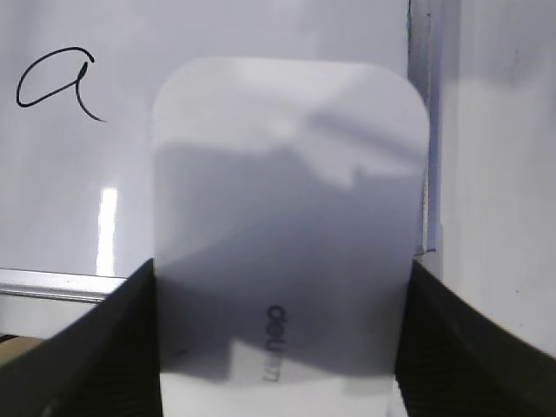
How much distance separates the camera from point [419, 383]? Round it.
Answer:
4 in
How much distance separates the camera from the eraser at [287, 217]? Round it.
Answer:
4 in
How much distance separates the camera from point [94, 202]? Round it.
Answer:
12 in
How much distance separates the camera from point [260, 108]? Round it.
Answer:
4 in
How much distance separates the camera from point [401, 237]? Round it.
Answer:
4 in
